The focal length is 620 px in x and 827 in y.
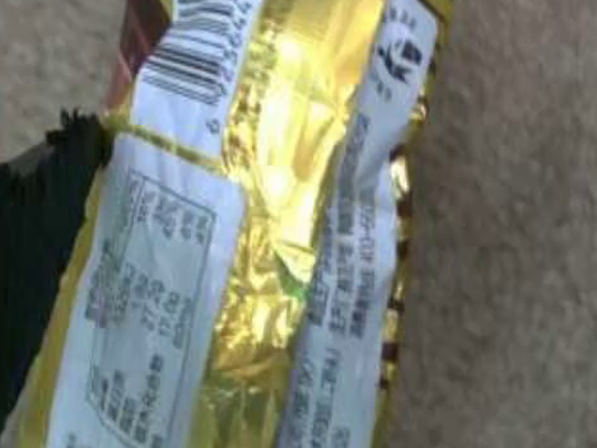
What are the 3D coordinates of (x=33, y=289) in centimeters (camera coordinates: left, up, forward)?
(4.0, -0.7, 9.6)

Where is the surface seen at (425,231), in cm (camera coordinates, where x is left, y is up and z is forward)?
(-2.6, -0.1, 12.7)

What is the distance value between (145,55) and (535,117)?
7.9cm

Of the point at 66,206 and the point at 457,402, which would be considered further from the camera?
the point at 457,402

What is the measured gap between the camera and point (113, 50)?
0.126 meters

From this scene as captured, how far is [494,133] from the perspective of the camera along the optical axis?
0.417 ft

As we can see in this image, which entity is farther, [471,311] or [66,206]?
[471,311]

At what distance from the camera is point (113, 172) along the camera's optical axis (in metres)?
0.118

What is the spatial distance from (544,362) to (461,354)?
0.017 m

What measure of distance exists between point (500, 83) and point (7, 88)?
102 millimetres

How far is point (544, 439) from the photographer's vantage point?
0.129 metres

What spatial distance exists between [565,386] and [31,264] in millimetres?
103

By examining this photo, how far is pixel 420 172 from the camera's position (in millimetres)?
127

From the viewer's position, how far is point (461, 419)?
0.129 m

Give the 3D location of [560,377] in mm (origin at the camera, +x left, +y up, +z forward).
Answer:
(-54, -23, 129)

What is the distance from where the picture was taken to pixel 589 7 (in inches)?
4.98

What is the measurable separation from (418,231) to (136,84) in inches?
2.36

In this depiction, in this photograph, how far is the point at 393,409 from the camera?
129mm

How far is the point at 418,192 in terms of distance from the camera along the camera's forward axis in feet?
0.418

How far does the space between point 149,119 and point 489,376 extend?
0.078 m
